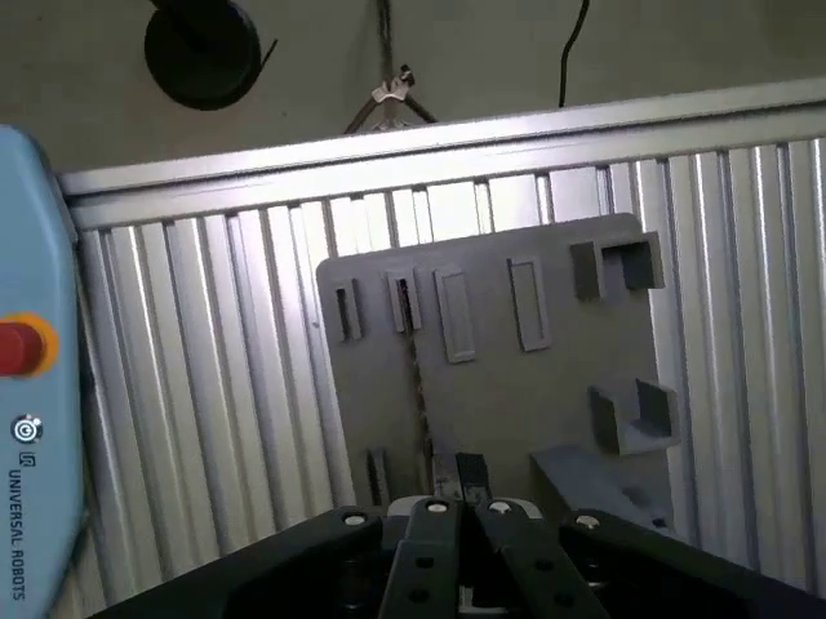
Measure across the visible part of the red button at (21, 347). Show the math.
Physical span ≈ 2.7 cm
Endpoints: (21, 324), (21, 374)
Span in pixels = 374 - 324 = 50 px
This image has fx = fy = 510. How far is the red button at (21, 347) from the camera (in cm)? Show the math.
Depth = focal length · physical span / span in pixels = 510 · 2.7 / 50 = 27.5 cm
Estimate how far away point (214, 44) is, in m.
1.03
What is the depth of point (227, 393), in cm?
32.6
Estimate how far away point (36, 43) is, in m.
1.07
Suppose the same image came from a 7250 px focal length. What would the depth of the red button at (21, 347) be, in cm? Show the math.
Depth = focal length · physical span / span in pixels = 7250 · 2.7 / 50 = 391.5 cm
